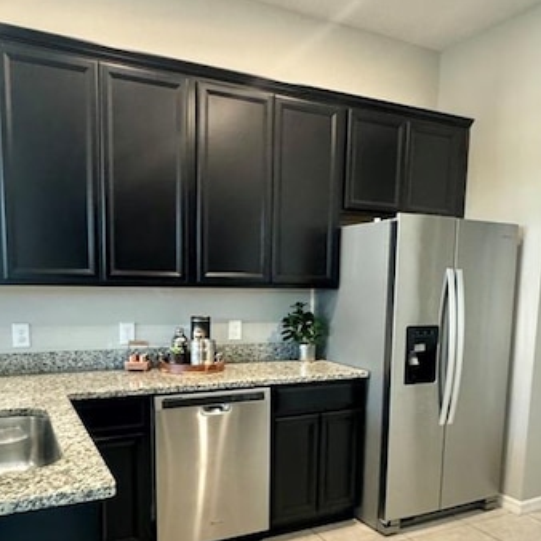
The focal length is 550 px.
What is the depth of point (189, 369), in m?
3.04
